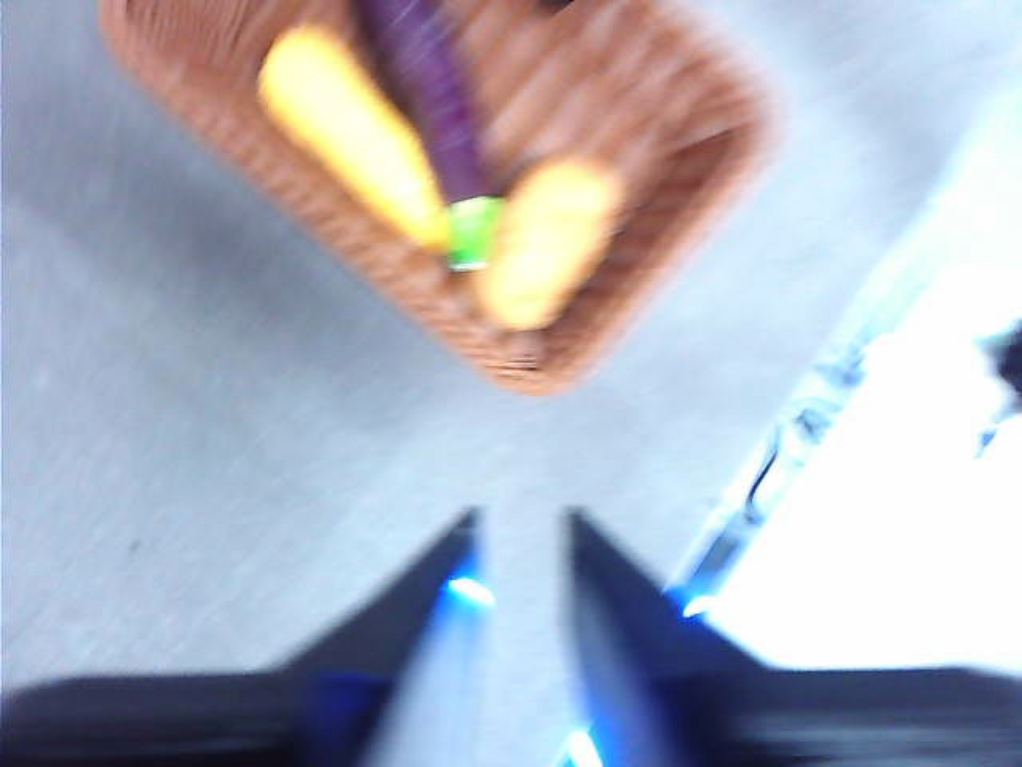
[request] Someone behind the camera is looking at the tan potato. Which way should they turn their head to see the yellow corn cob, left or right? Return JSON.
[reply] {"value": "left"}
[request] Suppose you tipped the photo onto its side so its top edge faced right. Which of the tan potato or the yellow corn cob would sit nearer the left edge? Return JSON.
[reply] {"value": "the tan potato"}
[request] On the horizontal interval spanning the centers of the tan potato and the yellow corn cob, which end, left or right, is the yellow corn cob at? Return JSON.
[reply] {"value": "left"}
